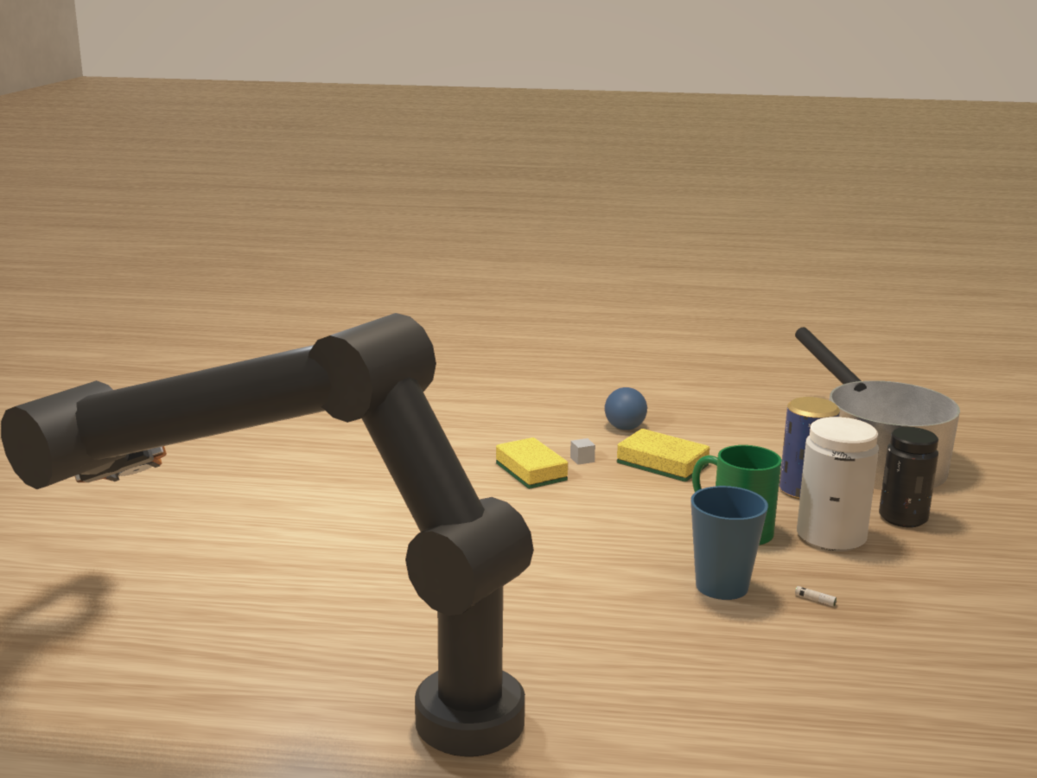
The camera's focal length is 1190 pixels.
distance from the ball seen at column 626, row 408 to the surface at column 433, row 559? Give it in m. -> 0.76
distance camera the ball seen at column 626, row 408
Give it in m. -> 1.72
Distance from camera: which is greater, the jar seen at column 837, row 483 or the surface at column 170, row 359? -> surface at column 170, row 359
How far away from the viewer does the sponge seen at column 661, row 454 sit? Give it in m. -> 1.60
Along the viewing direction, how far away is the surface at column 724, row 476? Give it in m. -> 1.41
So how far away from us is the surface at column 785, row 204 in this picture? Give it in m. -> 3.30
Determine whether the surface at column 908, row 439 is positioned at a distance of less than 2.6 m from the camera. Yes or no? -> Yes
